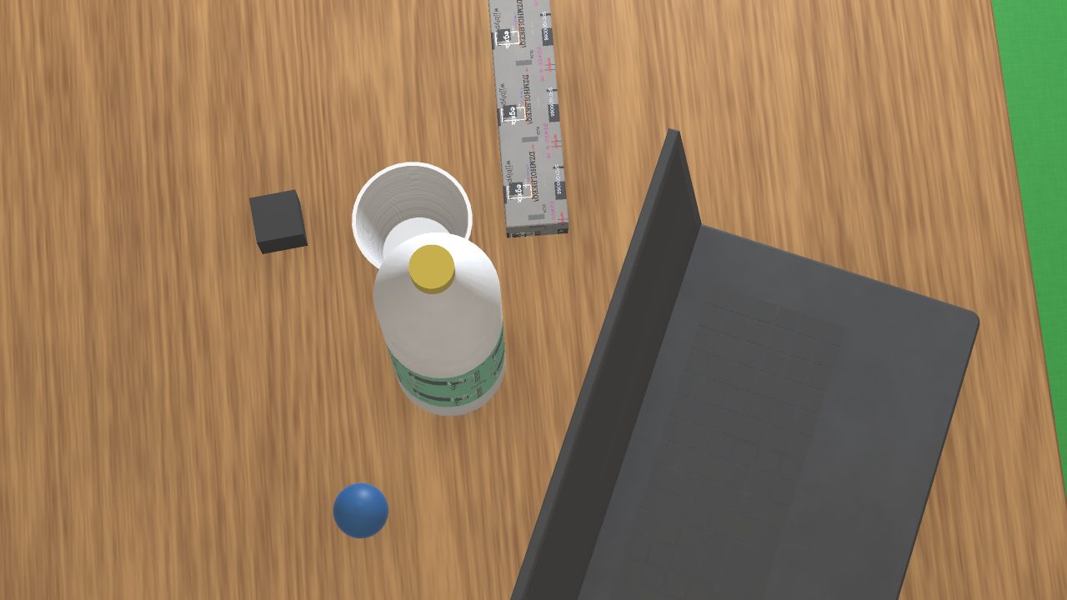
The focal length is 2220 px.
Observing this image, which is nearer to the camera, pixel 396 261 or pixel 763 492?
pixel 396 261

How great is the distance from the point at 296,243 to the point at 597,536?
0.334 meters

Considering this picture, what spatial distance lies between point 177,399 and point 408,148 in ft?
0.898

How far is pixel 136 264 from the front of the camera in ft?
5.827

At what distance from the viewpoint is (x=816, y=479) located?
172.3cm

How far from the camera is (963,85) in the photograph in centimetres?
180.8

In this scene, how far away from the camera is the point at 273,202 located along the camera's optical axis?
174.9cm

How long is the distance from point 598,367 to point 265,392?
1.124 feet

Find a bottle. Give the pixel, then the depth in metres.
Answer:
[442,322], 1.495 metres

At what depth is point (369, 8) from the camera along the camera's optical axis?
1.825m

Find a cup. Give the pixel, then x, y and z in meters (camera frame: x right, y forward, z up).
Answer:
(408, 208), at (-0.100, 1.761, 0.072)

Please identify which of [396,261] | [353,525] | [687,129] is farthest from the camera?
[687,129]

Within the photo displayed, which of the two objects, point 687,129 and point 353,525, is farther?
point 687,129

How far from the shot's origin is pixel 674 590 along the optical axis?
67.04 inches

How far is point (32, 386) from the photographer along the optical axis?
1.754 m

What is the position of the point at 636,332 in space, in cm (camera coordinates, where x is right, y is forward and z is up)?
(7.5, 162.1, -2.3)

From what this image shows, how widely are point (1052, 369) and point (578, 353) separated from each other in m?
0.888

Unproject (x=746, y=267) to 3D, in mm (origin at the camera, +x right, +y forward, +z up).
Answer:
(169, 1762, 26)

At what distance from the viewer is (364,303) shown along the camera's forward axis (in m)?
1.768
